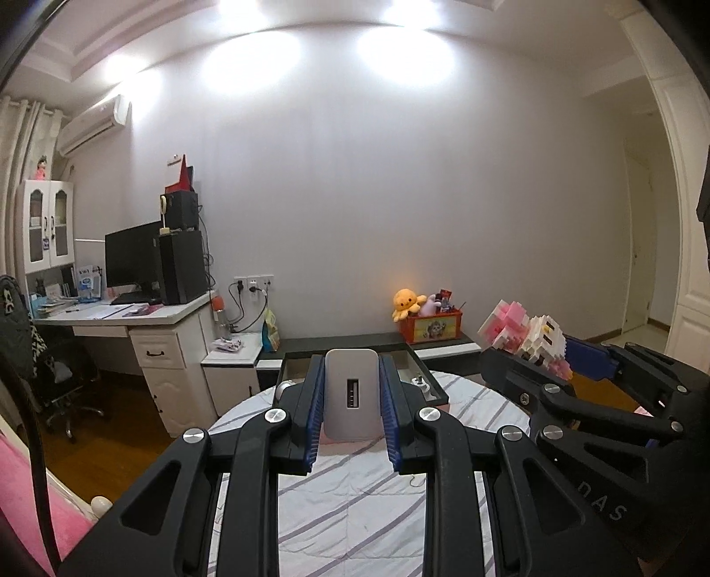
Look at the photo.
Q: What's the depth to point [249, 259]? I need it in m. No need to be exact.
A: 1.45 m
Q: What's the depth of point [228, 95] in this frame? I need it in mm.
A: 1239 mm
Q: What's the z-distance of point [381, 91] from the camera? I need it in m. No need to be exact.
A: 1.31 m
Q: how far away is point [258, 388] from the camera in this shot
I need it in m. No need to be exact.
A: 1.21 m
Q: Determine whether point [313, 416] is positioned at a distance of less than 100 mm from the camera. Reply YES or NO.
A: YES
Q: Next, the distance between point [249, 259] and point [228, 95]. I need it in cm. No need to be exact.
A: 107 cm
